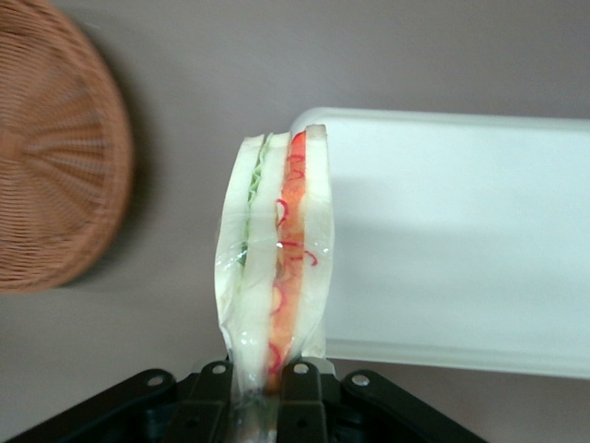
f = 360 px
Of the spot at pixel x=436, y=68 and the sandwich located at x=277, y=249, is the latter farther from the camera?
no

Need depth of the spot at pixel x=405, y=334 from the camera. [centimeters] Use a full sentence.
The distance between the lens and the spot at pixel x=405, y=334 is 39.9 centimeters.

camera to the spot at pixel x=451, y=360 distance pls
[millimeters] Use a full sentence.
The z-distance from the camera to the spot at pixel x=451, y=360 is 400 millimeters.

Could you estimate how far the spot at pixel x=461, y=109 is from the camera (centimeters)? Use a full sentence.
The z-distance from the camera to the spot at pixel x=461, y=109 is 34.8 centimeters.

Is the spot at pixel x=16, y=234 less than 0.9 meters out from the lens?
yes

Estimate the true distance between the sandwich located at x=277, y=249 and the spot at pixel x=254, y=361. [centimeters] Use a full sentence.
In the real scene, the sandwich located at x=277, y=249 and the spot at pixel x=254, y=361 are separated by 4.1 centimeters, point to point.

